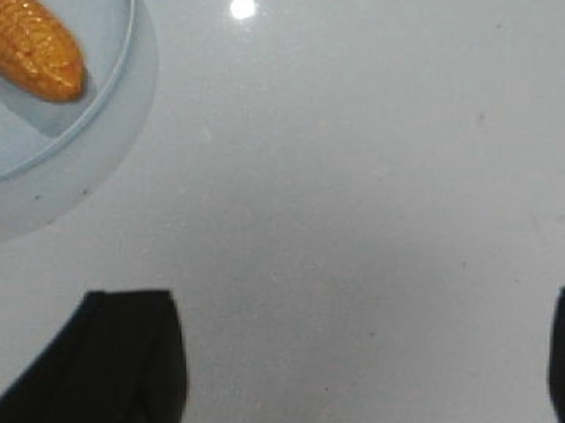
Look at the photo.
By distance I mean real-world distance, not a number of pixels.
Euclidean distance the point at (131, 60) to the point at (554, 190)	22.7 centimeters
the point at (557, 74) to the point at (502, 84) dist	2.8 centimeters
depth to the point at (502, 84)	38.3 centimeters
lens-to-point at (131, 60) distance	41.5 centimeters
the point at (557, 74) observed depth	38.0 centimeters
